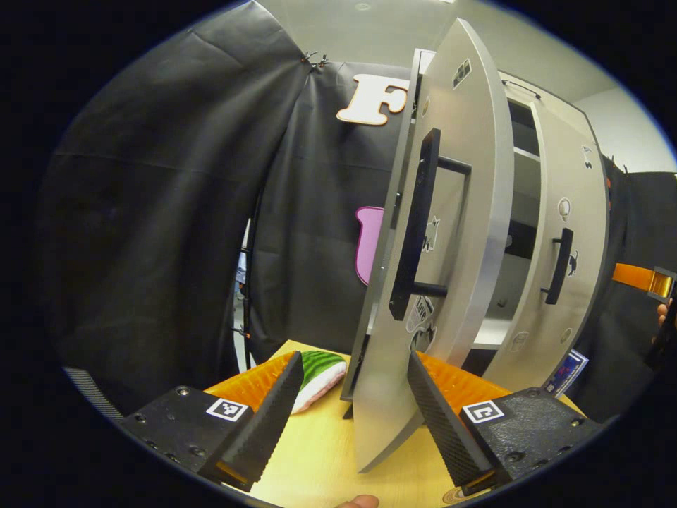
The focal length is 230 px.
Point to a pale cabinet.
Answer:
(522,92)

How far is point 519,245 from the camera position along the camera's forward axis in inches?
20.57

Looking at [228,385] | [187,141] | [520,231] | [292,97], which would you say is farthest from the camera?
[292,97]

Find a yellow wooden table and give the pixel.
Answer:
(325, 451)

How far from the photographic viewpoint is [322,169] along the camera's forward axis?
0.705 metres

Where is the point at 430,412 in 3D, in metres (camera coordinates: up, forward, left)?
(-0.085, 0.074, -0.041)

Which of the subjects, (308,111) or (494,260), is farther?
(308,111)

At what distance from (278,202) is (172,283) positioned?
428 millimetres

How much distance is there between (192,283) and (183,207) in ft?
0.692

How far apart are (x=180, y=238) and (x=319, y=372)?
1.551 feet

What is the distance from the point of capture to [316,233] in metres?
0.741

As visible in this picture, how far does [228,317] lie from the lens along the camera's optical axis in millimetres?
668

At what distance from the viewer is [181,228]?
407 millimetres

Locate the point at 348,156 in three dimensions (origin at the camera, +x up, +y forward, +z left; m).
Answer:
(0.367, 0.685, -0.025)

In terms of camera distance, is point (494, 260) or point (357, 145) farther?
point (357, 145)

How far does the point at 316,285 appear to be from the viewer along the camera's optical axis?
2.533 feet

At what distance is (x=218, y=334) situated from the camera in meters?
0.604

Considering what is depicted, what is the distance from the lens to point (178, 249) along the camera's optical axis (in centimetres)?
41.2

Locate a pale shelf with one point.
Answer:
(524, 152)

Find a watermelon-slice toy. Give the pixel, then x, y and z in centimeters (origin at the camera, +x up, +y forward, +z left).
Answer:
(321, 367), at (-31.7, 49.4, 4.7)

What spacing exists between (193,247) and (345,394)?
506mm
